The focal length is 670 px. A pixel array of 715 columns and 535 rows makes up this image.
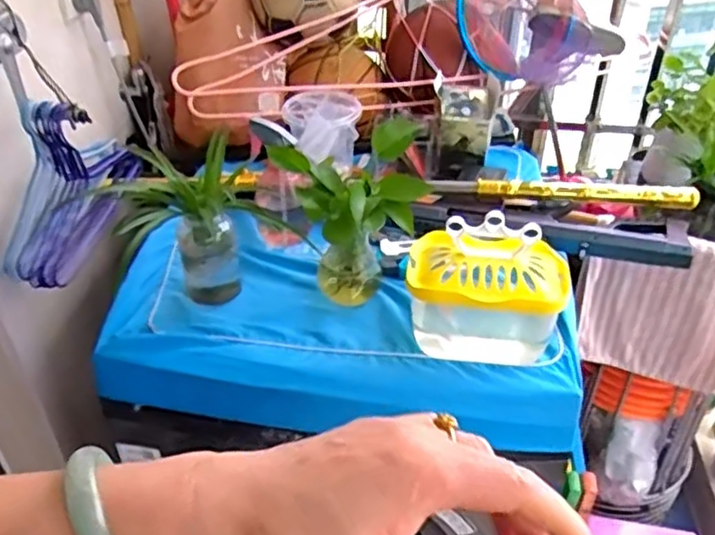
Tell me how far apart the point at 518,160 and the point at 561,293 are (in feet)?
1.67

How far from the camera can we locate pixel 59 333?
40.85 inches

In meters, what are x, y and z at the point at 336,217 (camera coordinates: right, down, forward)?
(-0.025, -0.060, 0.809)

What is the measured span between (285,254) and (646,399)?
72.3 centimetres

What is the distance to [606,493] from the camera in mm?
1261

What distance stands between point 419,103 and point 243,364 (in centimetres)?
60.4

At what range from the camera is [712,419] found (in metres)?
1.58

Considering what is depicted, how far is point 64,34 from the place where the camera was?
3.422 ft

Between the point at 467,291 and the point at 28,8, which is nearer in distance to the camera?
the point at 467,291

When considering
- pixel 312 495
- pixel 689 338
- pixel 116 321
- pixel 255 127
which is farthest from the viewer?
pixel 689 338

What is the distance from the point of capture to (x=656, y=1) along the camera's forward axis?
49.93 inches

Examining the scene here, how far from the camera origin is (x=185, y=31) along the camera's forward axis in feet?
3.89

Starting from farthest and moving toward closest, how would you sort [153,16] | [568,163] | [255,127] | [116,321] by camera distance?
[568,163] > [153,16] > [255,127] > [116,321]

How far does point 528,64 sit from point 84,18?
772 millimetres

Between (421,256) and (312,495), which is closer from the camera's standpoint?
(312,495)

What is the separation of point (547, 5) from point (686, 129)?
13.31 inches

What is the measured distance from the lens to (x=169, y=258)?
0.96 m

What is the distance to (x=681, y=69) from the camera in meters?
1.16

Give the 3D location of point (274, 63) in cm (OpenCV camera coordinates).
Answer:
(-14.6, -35.7, 117.4)

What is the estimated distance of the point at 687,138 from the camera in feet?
3.60

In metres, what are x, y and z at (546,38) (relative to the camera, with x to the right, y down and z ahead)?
(0.348, -0.422, 1.233)

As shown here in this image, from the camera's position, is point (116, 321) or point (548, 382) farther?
point (116, 321)

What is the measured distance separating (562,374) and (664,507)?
85.3 cm
